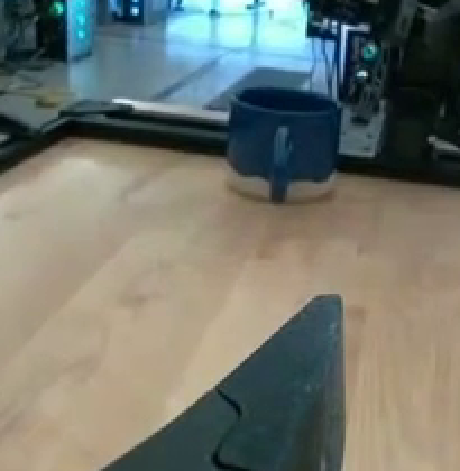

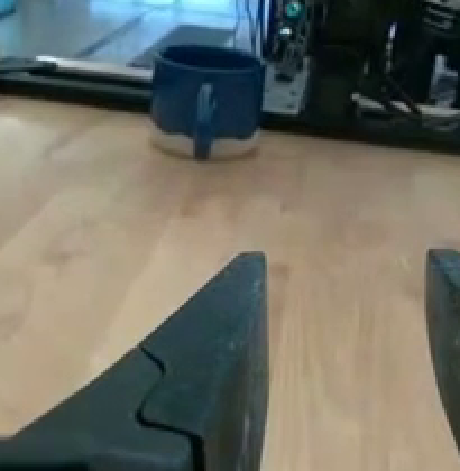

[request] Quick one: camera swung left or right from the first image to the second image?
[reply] right
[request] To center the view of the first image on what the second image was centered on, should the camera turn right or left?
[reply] right
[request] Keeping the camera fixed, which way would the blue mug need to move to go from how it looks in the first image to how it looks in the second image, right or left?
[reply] left
